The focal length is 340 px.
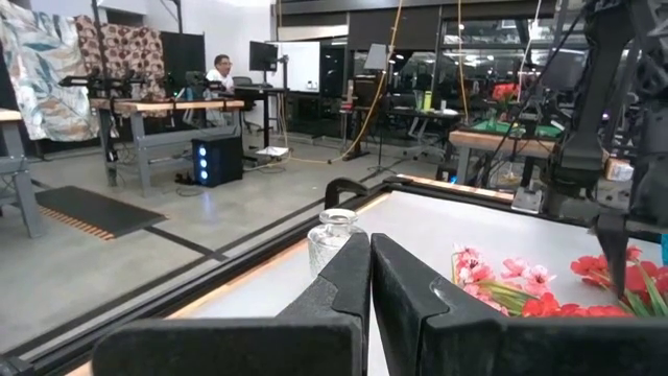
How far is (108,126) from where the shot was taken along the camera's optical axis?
10.564 feet

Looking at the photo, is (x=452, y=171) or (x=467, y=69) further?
(x=467, y=69)

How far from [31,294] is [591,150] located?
2563mm

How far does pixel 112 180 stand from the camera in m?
3.366

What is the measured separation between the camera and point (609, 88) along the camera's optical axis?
564mm

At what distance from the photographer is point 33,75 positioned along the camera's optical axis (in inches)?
155.83

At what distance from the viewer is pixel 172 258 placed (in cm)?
223.0

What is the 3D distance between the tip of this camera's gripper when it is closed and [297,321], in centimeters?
7.5

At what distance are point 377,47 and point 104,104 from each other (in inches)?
123.59

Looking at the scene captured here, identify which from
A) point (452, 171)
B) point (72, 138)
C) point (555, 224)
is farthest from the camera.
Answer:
point (72, 138)

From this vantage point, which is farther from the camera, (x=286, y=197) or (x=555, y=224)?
(x=286, y=197)

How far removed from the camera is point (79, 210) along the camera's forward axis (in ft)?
9.502

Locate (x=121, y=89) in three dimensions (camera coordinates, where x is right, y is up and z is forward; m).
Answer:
(-2.035, 0.961, 3.157)

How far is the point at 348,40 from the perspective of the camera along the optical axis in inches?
187.77

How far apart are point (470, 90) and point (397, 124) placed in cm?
104.4

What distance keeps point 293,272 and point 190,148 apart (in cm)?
346.2

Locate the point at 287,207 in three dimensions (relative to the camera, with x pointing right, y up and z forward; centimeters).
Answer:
(-45.5, -14.6, 309.6)

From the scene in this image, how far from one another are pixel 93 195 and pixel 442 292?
12.960 feet

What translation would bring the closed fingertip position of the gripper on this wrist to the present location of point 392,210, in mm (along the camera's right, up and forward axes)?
(105, -21, 592)

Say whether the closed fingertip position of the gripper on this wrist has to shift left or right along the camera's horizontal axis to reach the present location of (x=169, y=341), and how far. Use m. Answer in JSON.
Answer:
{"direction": "left", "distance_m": 0.028}

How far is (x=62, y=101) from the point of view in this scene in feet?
13.826

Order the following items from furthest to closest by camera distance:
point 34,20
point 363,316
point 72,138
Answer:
point 72,138, point 34,20, point 363,316

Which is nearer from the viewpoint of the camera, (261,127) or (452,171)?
(452,171)

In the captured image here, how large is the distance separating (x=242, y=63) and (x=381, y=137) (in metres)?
2.360

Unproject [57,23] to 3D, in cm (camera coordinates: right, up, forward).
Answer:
(-336.9, 202.2, 403.5)

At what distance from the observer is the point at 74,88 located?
426.9 centimetres

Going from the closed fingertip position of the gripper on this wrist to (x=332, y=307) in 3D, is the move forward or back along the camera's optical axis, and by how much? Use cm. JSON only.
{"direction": "back", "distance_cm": 4.8}
